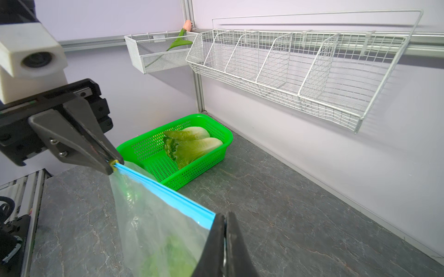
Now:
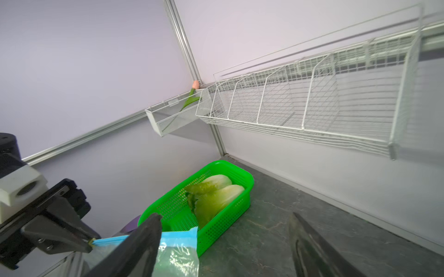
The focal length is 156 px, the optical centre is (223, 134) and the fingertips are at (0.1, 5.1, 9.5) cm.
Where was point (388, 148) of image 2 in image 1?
[358, 122]
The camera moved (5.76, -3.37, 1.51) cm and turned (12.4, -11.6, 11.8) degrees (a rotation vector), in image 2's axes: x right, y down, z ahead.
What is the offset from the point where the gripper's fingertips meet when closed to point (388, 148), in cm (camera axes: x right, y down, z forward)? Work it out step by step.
Same point in image 1: (358, 122)
Lens distortion: small
Without the rotation = (358, 122) rotated by (-12.4, 11.6, -11.8) degrees = (420, 120)
Parallax in x = 420 - 388 = 32 px
Pixels from centre = 420 - 223 = 197 px
Depth = (focal length × move right - pixels from centre × move ahead) / parallax = (156 × 5.76 - 197 × 1.51) / 32 = (898.56 - 297.47) / 32 = 601.09 / 32 = 18.8 cm
Right of the camera ≈ 20.1 cm
Down from the camera ≈ 1.5 cm
Offset = (right, down, depth) - fingertips = (20.1, 1.5, 18.8) - (0.1, 5.1, 9.5) = (20.0, -3.6, 9.3) cm
Between the fingers? no
